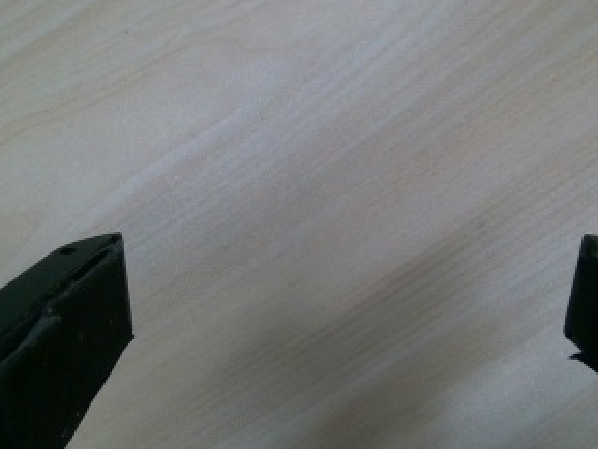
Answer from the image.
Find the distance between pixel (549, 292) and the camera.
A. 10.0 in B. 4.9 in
B.
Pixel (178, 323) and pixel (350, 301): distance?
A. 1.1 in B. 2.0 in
B.
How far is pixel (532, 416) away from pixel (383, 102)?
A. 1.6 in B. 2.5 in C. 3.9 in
C.
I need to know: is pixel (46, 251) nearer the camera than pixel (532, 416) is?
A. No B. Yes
A.
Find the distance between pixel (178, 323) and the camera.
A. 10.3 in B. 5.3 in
B.
